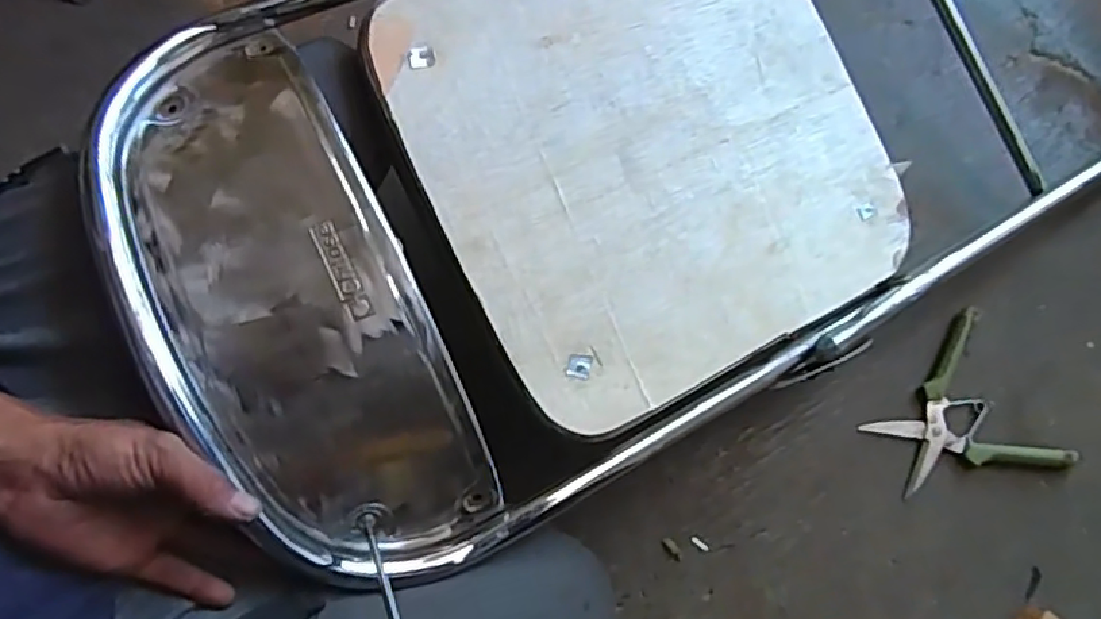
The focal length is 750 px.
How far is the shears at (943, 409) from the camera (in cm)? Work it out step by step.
Edges: (958, 312), (1070, 468)
Physical size parallel to the image plane ≈ 17.1 cm
Size in pixels = √((1070 − 958)² + (468 − 312)²) = 192 px
Distance from the camera = focal length × physical size / size in pixels = 750 × 17.1 / 192 = 66.8 cm
